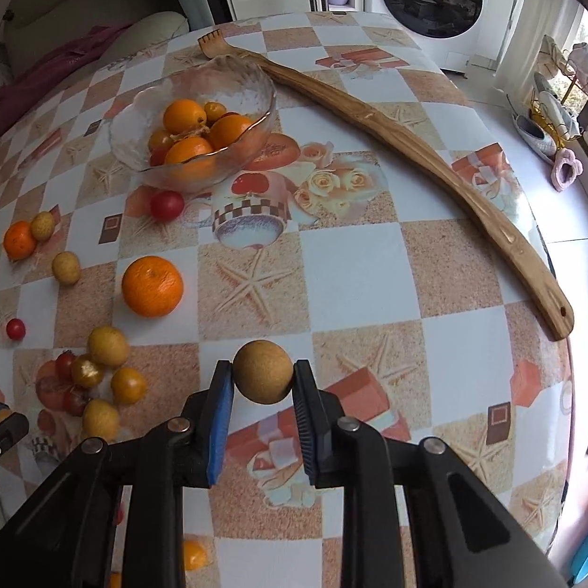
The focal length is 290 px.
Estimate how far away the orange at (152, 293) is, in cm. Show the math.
Real span ≈ 3.5 cm
Edge pixels: (152, 255), (152, 317)
Span in pixels = 317 - 255 = 62 px
Distance = focal length × real span / span in pixels = 290 × 3.5 / 62 = 16.4 cm
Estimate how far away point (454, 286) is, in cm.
15.1
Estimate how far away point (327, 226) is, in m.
0.175
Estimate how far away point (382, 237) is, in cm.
16.7
